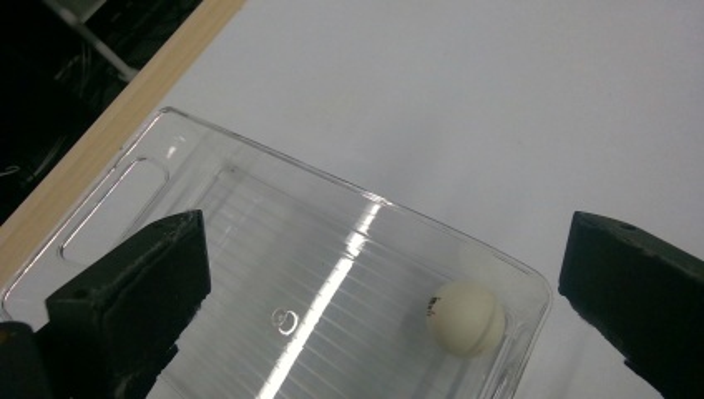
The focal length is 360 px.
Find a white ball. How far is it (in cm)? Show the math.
Location: (465, 310)
Edge pixels: (427, 319), (503, 319)
Size in pixels = 503 - 427 = 76 px
Actual size ~ 3.9 cm
Distance = focal length * actual size / size in pixels = 360 * 3.9 / 76 = 18.5 cm
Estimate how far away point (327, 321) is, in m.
0.241
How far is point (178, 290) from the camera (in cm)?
7.4
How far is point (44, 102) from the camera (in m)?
1.141
